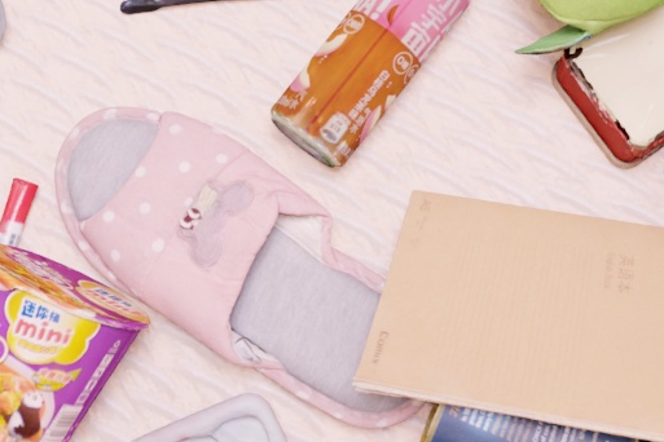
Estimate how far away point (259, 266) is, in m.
0.69
